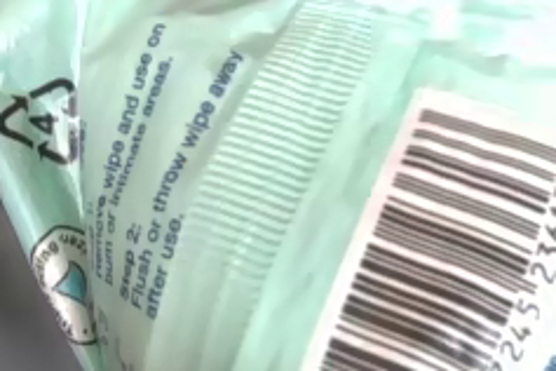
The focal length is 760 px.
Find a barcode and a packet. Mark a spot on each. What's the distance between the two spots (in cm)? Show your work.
Barcode: at (446, 278), depth ≈ 6.5 cm
Packet: at (390, 172), depth ≈ 7.1 cm
Offset in the image plane ≈ 1.0 cm
Depth offset = 7.1 - 6.5 = 0.6 cm
Distance = √(offset in the image plane² + depth offset²) = √(1.0² + 0.6²) = 1.2 cm
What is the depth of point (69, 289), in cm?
8.3
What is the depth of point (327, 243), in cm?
6.8
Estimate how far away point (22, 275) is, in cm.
32.5
